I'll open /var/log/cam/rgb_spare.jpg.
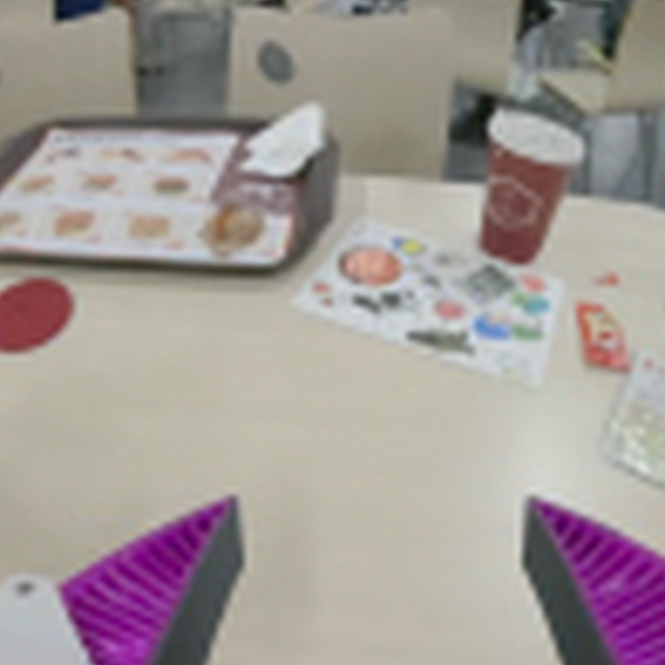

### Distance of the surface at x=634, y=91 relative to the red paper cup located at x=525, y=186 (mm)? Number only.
1566

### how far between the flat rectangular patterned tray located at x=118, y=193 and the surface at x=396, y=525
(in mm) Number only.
447

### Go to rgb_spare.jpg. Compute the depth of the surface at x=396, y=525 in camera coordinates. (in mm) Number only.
351

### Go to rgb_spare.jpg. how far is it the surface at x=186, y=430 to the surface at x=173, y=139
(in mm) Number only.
425

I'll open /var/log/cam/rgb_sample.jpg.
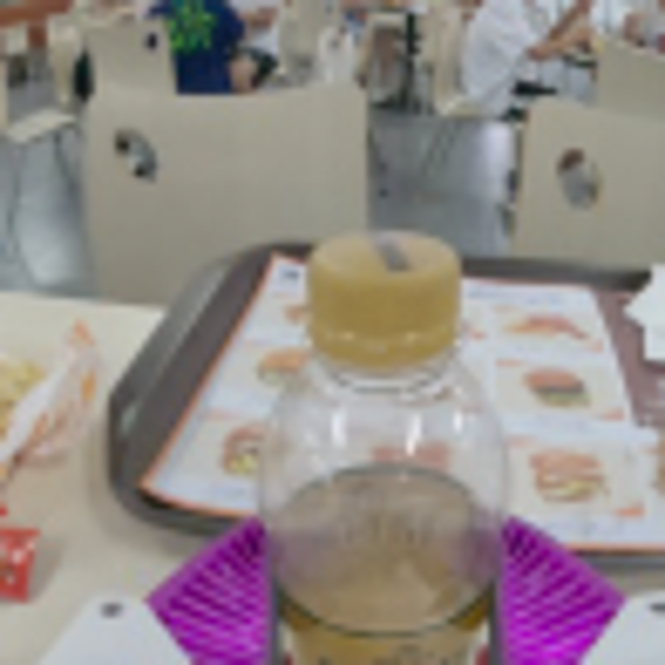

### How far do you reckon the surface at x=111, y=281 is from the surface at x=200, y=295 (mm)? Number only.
335

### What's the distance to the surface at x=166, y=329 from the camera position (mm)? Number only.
388

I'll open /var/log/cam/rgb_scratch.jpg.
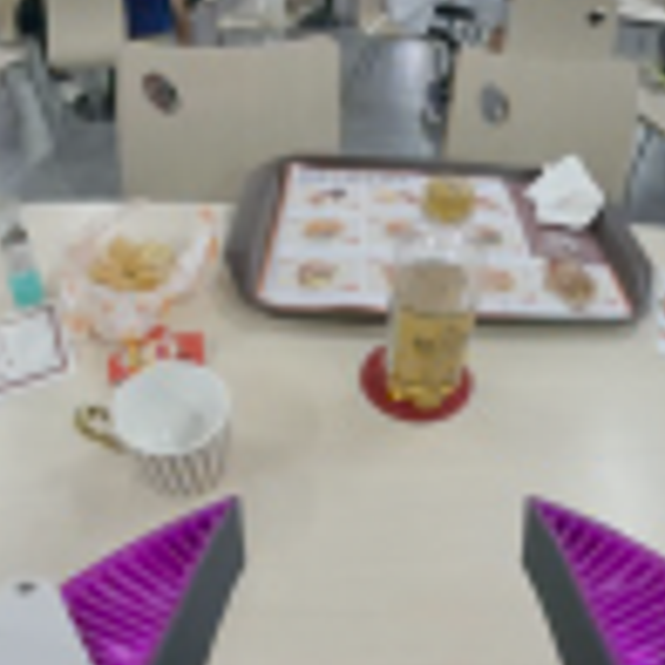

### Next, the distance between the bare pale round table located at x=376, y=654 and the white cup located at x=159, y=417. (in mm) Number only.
219

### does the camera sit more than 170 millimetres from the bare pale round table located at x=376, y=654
yes

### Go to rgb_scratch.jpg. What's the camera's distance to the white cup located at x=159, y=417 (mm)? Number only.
412

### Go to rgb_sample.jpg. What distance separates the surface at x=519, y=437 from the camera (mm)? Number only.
322

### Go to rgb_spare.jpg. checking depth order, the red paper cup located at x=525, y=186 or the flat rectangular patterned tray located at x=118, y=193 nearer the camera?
red paper cup

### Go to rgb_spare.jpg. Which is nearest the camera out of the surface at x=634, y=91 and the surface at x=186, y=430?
surface at x=186, y=430

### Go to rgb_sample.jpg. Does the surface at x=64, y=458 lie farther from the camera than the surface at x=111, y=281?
no

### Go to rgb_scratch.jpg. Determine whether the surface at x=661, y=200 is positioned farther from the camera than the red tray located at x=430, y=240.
yes

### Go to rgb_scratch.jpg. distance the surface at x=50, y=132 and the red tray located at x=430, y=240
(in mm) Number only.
2879

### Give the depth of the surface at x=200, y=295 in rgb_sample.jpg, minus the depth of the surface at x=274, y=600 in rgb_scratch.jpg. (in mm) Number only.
86

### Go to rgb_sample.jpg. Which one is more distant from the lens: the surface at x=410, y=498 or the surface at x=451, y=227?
surface at x=451, y=227

